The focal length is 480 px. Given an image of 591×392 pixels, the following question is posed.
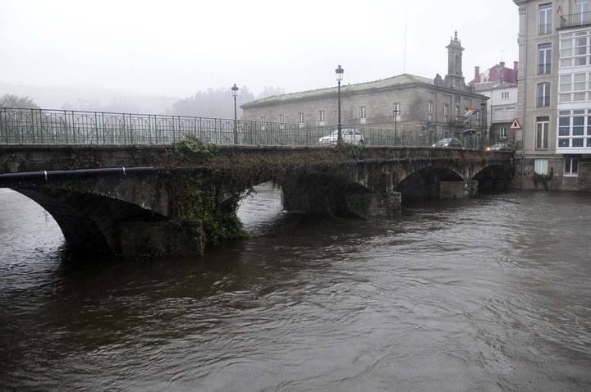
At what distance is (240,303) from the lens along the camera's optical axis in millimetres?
12609

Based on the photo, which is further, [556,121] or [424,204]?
[556,121]

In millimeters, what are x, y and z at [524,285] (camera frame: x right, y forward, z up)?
(6527, 13781, -2566)

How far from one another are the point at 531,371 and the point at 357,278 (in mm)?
6314

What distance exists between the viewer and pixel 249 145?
18.8m

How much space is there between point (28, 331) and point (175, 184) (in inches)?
261

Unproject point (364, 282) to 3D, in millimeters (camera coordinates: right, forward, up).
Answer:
(2050, 14266, -2559)

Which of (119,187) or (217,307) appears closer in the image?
(217,307)

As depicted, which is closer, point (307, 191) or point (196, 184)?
point (196, 184)

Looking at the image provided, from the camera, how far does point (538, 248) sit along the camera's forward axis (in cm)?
1844

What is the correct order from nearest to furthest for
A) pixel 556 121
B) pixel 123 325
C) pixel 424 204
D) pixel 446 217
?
pixel 123 325, pixel 446 217, pixel 424 204, pixel 556 121

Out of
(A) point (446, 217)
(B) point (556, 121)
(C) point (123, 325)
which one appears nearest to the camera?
(C) point (123, 325)

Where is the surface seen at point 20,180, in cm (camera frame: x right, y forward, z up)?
(-705, 1235, 39)

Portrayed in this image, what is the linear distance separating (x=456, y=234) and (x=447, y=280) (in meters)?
7.71

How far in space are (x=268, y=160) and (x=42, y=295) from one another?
959 cm

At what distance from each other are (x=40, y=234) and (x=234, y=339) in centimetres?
1552

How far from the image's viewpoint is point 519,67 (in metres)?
42.7

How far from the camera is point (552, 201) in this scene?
1319 inches

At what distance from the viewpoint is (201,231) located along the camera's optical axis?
16.7m

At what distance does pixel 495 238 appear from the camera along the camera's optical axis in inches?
806

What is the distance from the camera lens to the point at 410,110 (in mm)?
53688

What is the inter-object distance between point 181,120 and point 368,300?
933 centimetres

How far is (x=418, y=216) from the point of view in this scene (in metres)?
27.3
